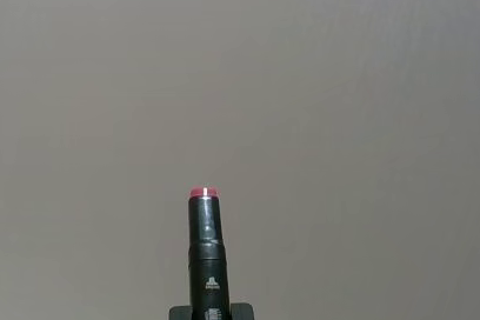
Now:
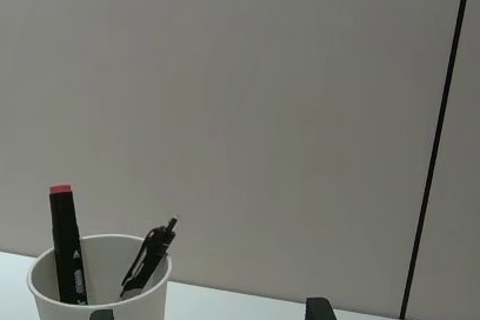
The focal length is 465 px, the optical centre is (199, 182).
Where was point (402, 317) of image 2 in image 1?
out of view
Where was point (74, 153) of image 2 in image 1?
[152, 309]
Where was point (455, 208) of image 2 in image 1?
out of view
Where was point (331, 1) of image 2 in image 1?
out of view
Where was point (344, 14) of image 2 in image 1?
out of view
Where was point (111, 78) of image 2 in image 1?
[231, 234]
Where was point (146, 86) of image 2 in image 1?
[274, 258]
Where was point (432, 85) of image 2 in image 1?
out of view
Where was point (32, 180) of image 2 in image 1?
out of view
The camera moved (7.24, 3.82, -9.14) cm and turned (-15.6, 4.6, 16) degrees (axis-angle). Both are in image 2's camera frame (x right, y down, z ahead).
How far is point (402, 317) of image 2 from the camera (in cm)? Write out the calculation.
Match in image 1: out of view, so can't triangulate
Depth ≈ 41.0 cm
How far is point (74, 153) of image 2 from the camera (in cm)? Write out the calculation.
Match in image 1: (152, 309)
Lens distortion: small
Corrected for the turn = (152, 309) rotated by (15.6, -4.6, -16) degrees = (135, 194)
Shift in x = 135 - 74 = 61 px
Pixels from centre = 135 - 199 = -64 px
Depth = (focal length * move right - pixels from centre * move ahead) / shift = (465 * 7.24 - (-64) * (-9.14)) / 61 = (3366.6 - 584.96) / 61 = 2781.64 / 61 = 45.6 cm
